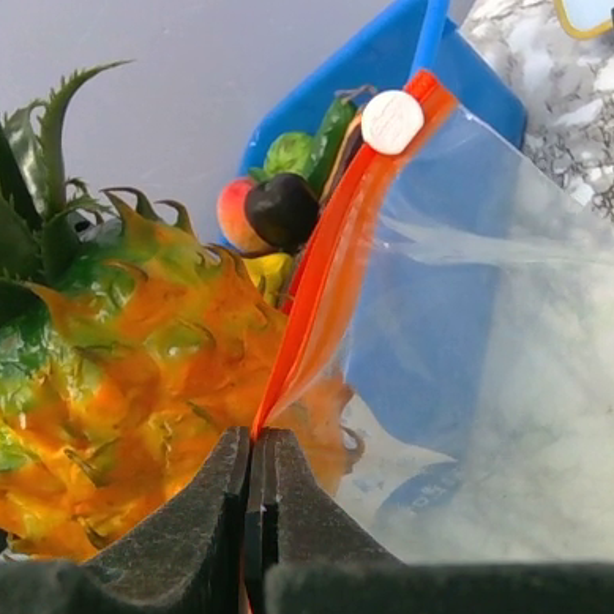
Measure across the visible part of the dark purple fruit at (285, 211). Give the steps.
True size ~ 5.8 cm
Endpoints: (255, 230), (313, 195)
Size in pixels = sqrt((313 - 255)**2 + (230 - 195)**2) = 68 px
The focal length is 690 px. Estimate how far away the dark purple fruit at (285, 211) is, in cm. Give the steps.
Depth = focal length * true size / size in pixels = 690 * 5.8 / 68 = 58.9 cm
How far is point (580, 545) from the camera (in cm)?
37.3
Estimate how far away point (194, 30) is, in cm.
66.2
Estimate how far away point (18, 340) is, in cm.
15.4
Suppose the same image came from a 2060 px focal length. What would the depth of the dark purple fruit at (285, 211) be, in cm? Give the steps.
Depth = focal length * true size / size in pixels = 2060 * 5.8 / 68 = 175.7 cm
